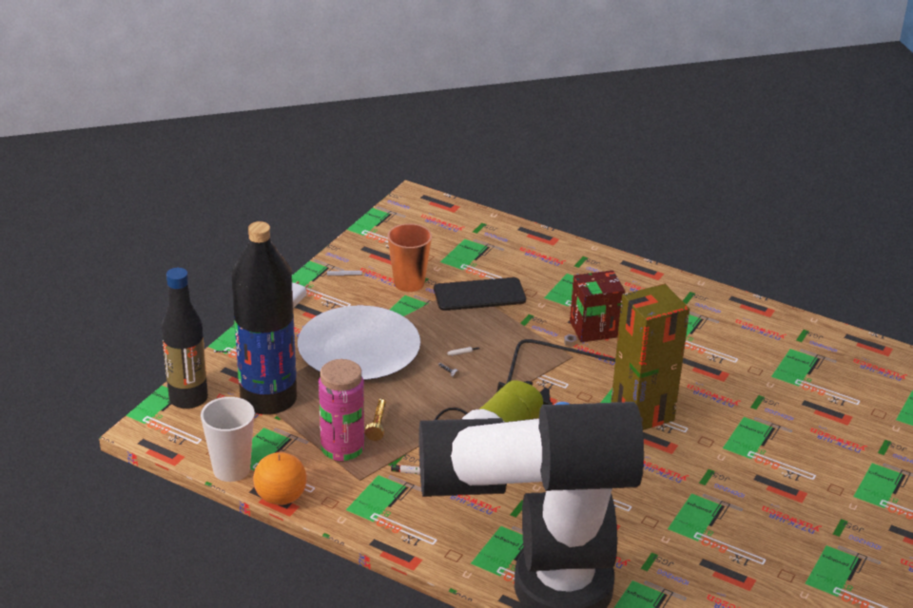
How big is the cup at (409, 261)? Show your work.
True size ≈ 11.4 cm
Endpoints: (409, 223), (409, 291)
Size in the image = 291 - 223 = 68 px
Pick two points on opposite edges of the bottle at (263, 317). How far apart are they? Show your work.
True size ≈ 8.7 cm
Endpoints: (234, 320), (293, 316)
Size in the image = sqrt((293 - 234)^2 + (320 - 316)^2) = 59 px
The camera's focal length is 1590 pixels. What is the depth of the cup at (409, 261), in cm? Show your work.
Depth = focal length * true size / size in the image = 1590 * 11.4 / 68 = 266.6 cm
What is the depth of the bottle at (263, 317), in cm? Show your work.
Depth = focal length * true size / size in the image = 1590 * 8.7 / 59 = 234.5 cm
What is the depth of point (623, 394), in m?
2.413
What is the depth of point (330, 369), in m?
2.280
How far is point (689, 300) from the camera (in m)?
2.700
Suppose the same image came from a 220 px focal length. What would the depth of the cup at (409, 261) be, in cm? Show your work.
Depth = focal length * true size / size in the image = 220 * 11.4 / 68 = 36.9 cm
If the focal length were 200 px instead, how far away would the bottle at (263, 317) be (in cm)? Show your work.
Depth = focal length * true size / size in the image = 200 * 8.7 / 59 = 29.5 cm
